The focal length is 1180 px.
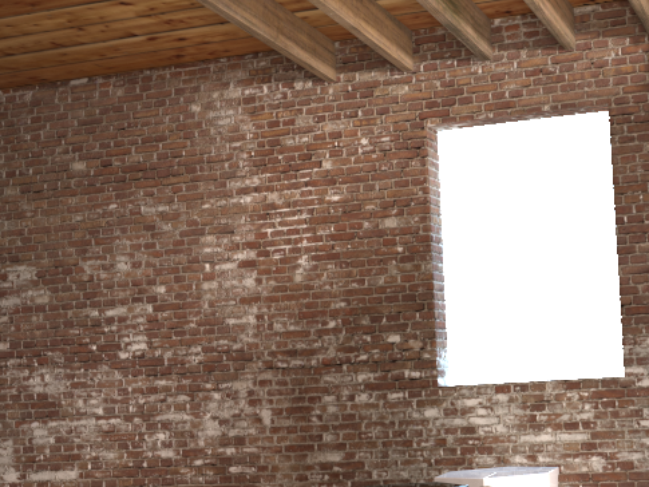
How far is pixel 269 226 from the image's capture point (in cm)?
867

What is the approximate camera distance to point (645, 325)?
7.42 m

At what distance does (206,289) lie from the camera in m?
8.85

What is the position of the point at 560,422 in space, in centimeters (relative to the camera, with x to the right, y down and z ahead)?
(154, 118, 761)

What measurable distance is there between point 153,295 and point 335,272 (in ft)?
4.84

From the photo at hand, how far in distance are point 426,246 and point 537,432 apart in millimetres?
1489

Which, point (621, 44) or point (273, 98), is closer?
point (621, 44)

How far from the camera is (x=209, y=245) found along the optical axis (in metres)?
8.88

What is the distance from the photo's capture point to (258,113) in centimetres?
880

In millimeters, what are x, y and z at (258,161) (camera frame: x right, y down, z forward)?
(-461, -594, 8765)

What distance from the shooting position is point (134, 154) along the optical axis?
30.3ft

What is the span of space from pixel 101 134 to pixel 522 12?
3.40m

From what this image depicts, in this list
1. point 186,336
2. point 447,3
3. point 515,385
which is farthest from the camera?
point 186,336

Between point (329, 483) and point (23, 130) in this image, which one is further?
point (23, 130)

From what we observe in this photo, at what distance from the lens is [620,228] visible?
297 inches

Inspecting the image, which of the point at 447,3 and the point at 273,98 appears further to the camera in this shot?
the point at 273,98

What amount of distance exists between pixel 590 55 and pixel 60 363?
458cm

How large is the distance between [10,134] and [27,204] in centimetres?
58

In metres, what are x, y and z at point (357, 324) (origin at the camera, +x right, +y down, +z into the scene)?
(0.24, 0.57, 8.31)

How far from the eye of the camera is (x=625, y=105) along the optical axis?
7.61 meters

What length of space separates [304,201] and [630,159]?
237cm

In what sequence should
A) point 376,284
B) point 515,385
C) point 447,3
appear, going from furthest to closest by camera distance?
point 376,284 → point 515,385 → point 447,3

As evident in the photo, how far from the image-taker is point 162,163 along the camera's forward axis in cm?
912
